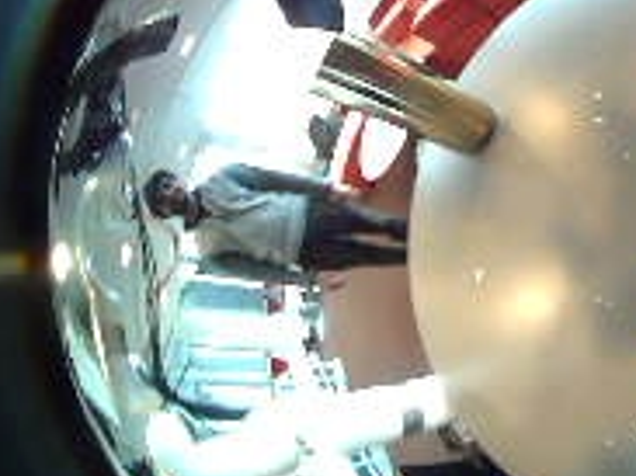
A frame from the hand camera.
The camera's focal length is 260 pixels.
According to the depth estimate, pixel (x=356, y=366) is 323.2 cm from the camera.
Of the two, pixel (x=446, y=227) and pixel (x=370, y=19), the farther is pixel (x=370, y=19).
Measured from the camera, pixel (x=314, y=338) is 516.3 cm away.
